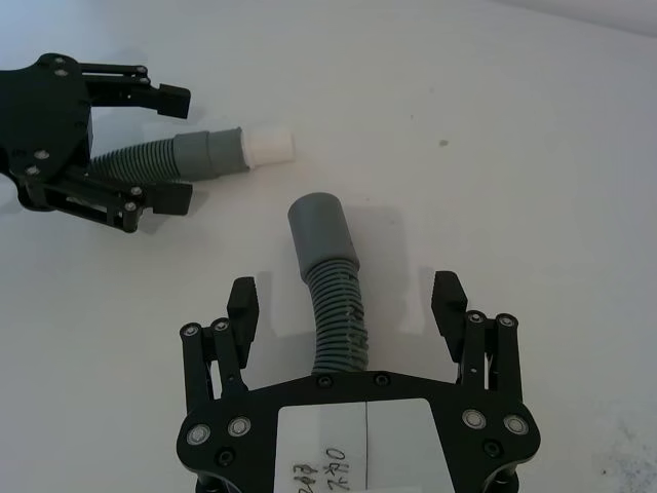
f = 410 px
Query: Which of the two, point (x=162, y=125) or point (x=640, y=423), is further from the camera? Format: JSON
Result: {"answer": "point (x=162, y=125)"}
Query: I want to know how far point (x=485, y=138) is from the camera. In mm, please. Format: JSON
Result: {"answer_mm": 255}
Query: Which is the far one, point (x=181, y=179) or point (x=517, y=293)? Format: JSON
Result: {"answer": "point (x=181, y=179)"}
Query: Camera distance of point (x=375, y=128)? In mm, please. Format: JSON
Result: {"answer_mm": 275}
Query: Looking at this photo, what's the depth of point (x=597, y=343)? In mm, please. Format: JSON
Result: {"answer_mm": 188}
Query: Find the distance between point (x=375, y=128) and point (x=517, y=293). In mm, please. Format: JSON
Result: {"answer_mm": 141}
